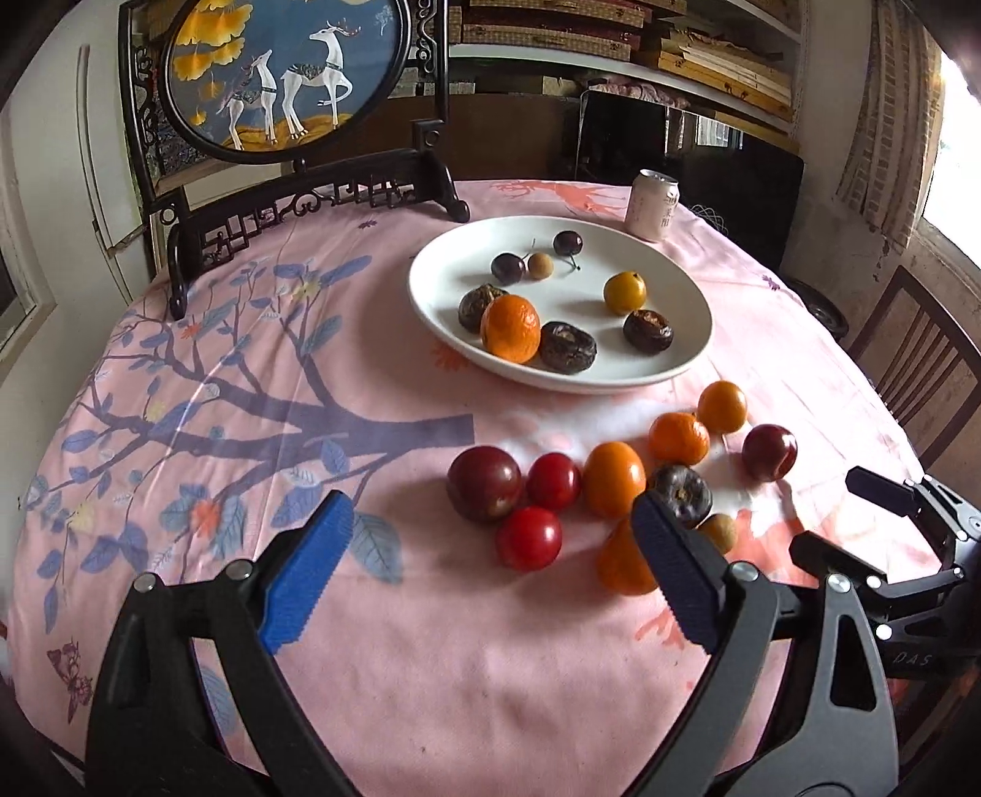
1. How wide do my fingers need to spread to hold the dark fruit at (485, 474), in cm?
I'd put it at 3.5 cm.
2. What gripper opening do I need for the big orange at (509, 325), in cm?
3.8 cm or so.
3. Which of the big orange at (509, 325) and the white plate is at the greater distance from the camera?
That's the white plate.
